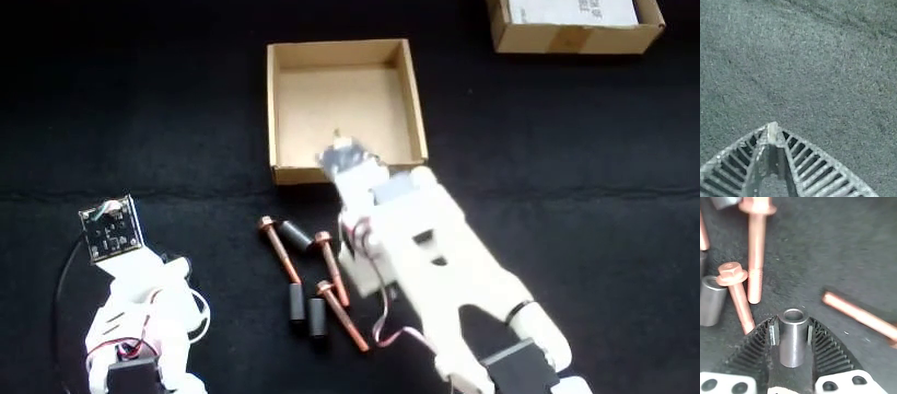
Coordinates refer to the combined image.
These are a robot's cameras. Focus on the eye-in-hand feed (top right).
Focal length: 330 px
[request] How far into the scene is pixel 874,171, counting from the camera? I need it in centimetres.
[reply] Somewhere near 16.2 cm.
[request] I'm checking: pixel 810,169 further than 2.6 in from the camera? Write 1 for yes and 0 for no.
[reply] 1
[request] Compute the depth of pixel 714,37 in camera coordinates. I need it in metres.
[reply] The camera is 0.169 m from pixel 714,37.
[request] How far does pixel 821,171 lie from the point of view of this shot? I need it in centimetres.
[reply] That's 10.2 cm.
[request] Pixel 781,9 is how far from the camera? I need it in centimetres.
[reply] Roughly 18.1 cm from the viewpoint.
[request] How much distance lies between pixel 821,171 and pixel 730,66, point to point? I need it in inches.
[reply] Roughly 3.4 in in a straight line.
